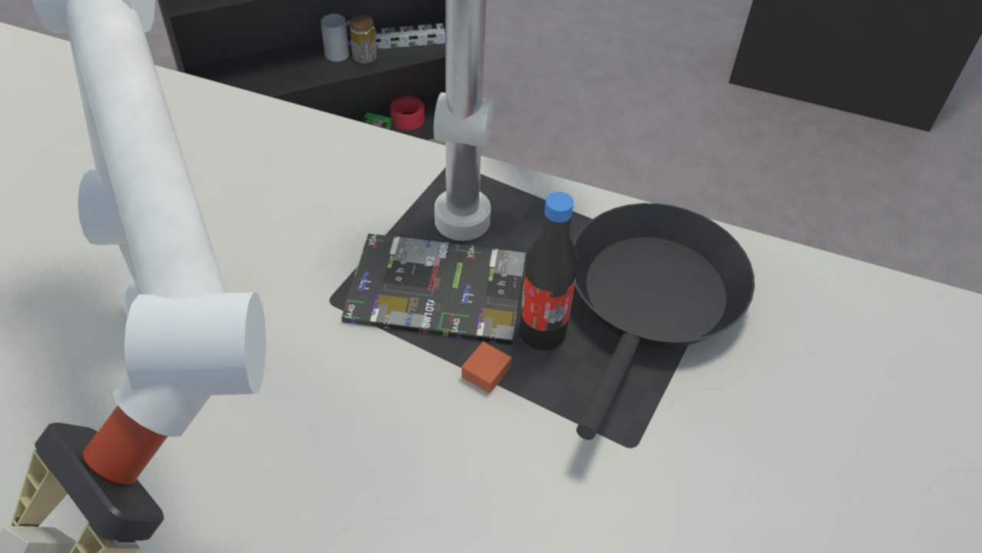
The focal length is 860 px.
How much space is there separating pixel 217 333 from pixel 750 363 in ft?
2.232

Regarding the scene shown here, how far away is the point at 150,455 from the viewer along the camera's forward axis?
0.705 metres

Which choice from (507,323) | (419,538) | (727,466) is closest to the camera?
(419,538)

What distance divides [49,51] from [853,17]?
84.52 inches

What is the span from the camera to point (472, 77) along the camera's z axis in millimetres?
1015

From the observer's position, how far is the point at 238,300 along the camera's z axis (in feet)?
2.265

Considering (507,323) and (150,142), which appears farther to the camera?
(507,323)

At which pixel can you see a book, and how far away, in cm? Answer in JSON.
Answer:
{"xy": [436, 289], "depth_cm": 113.1}

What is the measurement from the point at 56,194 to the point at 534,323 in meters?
0.720

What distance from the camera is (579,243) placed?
45.48 inches

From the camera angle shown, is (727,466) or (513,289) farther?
(513,289)

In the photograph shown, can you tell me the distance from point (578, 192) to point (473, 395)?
0.386m

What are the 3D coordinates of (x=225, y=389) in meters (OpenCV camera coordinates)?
(-0.212, 0.090, 0.690)

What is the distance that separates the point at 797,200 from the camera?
249.5 cm

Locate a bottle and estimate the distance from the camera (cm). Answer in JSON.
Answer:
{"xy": [549, 277], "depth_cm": 98.0}

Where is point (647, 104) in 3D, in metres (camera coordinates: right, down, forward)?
(0.499, -0.551, 2.764)

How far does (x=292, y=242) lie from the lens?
1191 mm

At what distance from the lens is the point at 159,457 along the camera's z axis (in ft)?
3.184

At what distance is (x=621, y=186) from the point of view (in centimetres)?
250.9
